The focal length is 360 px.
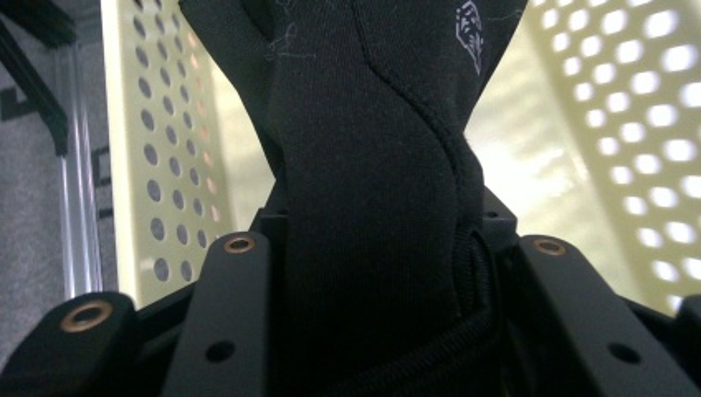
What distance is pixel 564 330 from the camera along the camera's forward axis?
0.06 meters

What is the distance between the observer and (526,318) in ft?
0.23

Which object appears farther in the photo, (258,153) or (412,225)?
(258,153)

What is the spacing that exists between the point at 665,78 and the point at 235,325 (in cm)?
17.2

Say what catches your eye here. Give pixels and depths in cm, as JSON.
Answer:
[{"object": "basket wall", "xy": [156, 156], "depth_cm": 14.2}, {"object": "black glove", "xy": [372, 149], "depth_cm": 7.2}]

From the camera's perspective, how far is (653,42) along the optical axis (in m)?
0.14

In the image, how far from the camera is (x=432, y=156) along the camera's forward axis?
0.236ft

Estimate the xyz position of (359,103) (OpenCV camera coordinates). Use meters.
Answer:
(0.002, -0.020, 0.074)

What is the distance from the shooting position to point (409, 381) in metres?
0.07

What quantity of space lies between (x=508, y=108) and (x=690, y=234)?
98mm

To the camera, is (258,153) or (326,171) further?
(258,153)

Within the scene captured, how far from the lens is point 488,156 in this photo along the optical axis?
192 mm

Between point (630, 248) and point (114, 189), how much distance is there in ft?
0.72

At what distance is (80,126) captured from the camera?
0.89 metres

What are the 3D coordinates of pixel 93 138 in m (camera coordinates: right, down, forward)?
(-0.633, -0.149, 0.876)

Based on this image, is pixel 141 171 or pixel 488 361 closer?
pixel 488 361

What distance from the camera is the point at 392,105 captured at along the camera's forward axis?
73mm

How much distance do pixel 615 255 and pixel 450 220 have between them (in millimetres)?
152
